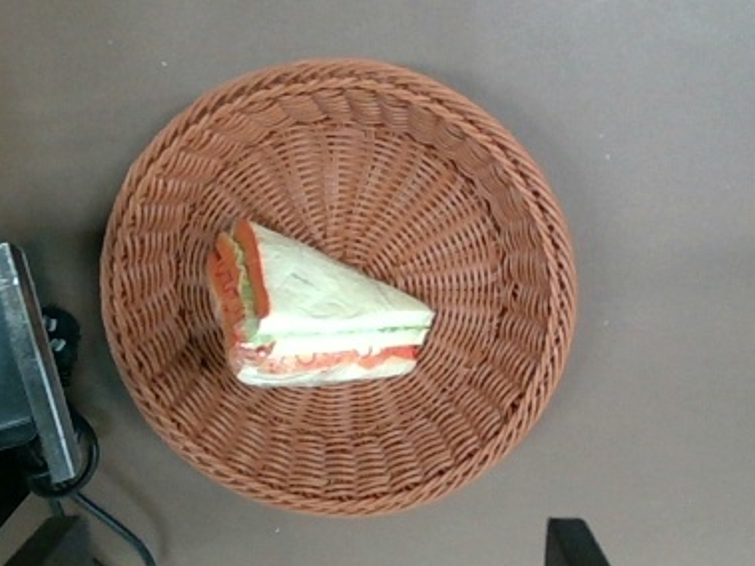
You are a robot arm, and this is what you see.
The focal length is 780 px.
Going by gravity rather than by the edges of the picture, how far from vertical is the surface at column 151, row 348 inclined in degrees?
30
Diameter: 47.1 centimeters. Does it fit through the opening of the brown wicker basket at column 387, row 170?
No.
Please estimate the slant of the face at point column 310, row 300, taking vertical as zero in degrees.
14
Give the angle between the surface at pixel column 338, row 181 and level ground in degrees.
6
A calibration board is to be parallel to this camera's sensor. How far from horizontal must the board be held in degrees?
16
